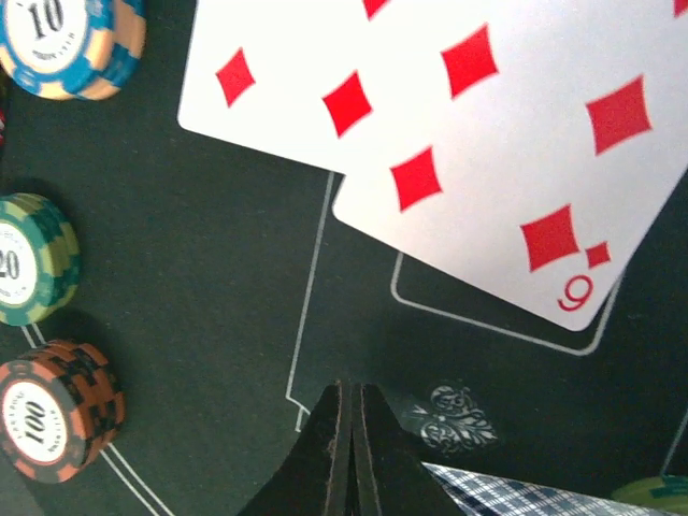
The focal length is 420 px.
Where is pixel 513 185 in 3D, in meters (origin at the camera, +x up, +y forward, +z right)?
(0.015, 0.088, 0.036)

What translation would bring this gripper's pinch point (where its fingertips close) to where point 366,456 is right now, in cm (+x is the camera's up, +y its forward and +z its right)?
(0.2, -2.9, 0.1)

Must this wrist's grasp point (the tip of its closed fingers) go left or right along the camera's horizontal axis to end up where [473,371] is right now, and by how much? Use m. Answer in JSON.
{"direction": "right", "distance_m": 0.029}

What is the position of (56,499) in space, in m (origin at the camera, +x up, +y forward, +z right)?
(-0.089, 0.154, -0.105)

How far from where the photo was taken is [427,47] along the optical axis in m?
0.089

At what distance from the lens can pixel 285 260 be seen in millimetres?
109

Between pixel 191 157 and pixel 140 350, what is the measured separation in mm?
62

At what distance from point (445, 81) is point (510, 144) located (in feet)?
0.063

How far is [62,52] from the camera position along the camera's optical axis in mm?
106

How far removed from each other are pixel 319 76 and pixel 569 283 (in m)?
0.072

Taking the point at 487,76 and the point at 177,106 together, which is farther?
the point at 177,106

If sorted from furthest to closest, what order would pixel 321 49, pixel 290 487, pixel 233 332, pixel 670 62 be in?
pixel 233 332
pixel 321 49
pixel 670 62
pixel 290 487

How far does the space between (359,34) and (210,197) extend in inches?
2.18

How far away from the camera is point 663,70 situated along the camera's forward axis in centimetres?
7.7

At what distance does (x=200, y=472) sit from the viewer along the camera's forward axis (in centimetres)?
13.0

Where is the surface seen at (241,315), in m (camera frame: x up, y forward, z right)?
(-0.015, 0.116, -0.027)

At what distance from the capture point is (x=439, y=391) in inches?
4.00

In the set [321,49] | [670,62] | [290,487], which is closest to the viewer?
[290,487]

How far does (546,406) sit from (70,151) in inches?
5.84

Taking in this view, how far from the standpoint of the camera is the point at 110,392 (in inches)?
5.12

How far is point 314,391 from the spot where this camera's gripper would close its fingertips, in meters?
0.020

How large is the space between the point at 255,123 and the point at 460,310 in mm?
67

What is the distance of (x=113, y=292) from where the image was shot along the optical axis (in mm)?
130

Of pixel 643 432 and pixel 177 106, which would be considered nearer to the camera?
pixel 643 432

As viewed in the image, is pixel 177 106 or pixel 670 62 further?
pixel 177 106

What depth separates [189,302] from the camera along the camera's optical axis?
121 mm

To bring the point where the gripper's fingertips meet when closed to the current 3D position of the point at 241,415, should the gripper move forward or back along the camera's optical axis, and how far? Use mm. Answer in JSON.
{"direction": "forward", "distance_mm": 26}
